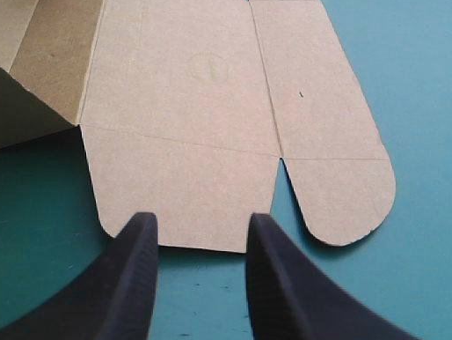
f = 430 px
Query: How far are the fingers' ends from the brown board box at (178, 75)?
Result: 33.7cm
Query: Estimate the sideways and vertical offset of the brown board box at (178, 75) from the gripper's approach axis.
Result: 2.3cm left, 3.3cm down
